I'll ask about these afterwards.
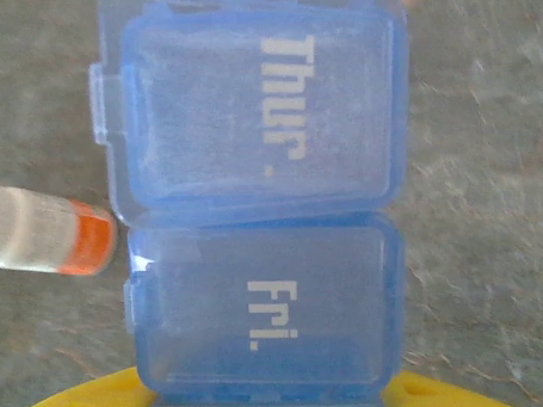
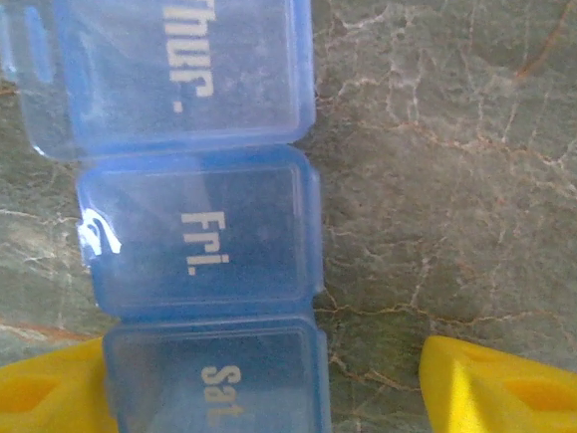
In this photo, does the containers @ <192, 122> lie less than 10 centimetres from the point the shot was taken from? yes
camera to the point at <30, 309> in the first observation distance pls Its depth is about 32.1 centimetres.
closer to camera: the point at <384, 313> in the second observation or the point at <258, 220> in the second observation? Should be the point at <258, 220> in the second observation.
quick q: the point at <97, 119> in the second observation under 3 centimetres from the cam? no
